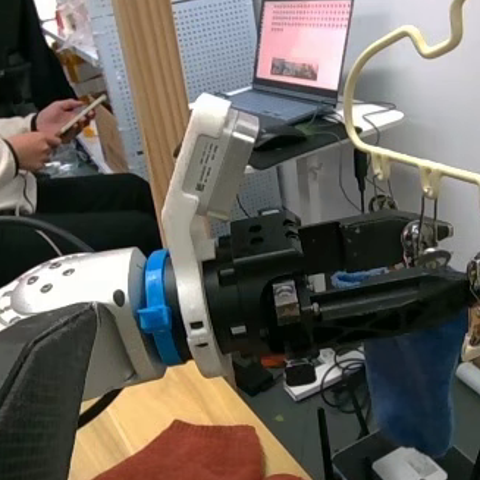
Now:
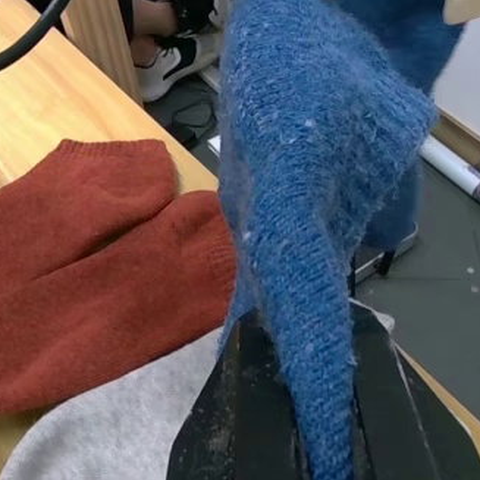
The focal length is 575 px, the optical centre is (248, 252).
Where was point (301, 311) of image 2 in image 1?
moved
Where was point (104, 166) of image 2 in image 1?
[207, 446]
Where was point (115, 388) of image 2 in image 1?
out of view
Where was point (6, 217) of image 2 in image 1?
out of view
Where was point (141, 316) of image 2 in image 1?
out of view
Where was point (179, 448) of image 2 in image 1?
on the gripper
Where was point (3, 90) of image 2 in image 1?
hidden
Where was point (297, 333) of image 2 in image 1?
moved
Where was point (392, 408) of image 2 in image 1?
on the gripper
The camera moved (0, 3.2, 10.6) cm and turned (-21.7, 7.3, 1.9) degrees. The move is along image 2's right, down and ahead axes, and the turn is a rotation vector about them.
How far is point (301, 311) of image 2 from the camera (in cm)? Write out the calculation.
In image 1: it moved, so can't triangulate
Depth ≈ 6.9 cm
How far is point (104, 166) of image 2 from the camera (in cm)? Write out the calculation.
In image 1: (207, 446)
Lens distortion: small
Corrected for the turn = (207, 446) rotated by (21.7, -7.3, -1.9) degrees = (138, 225)
Shift in y = 225 - 166 = 59 px
Pixels from centre = 225 - 252 = -27 px
Depth = (focal length · move down - pixels from centre · move ahead) / shift = (575 · 3.2 - (-27) · 10.6) / 59 = (1840 - (-286.2)) / 59 = 2126.2 / 59 = 36.0 cm
